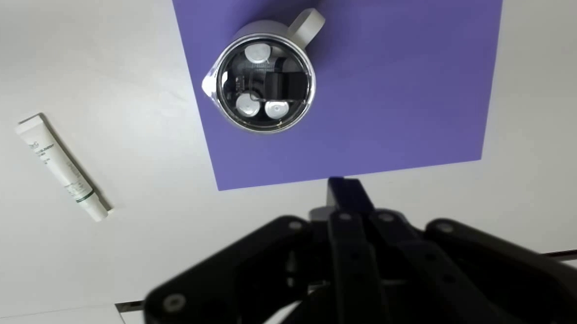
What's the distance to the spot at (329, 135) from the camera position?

I'd say 43 centimetres.

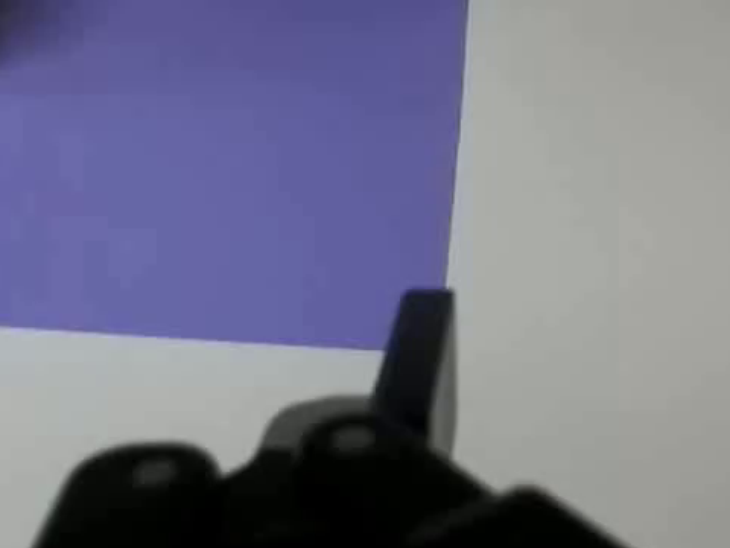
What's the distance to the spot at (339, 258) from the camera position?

I'd say 54 centimetres.

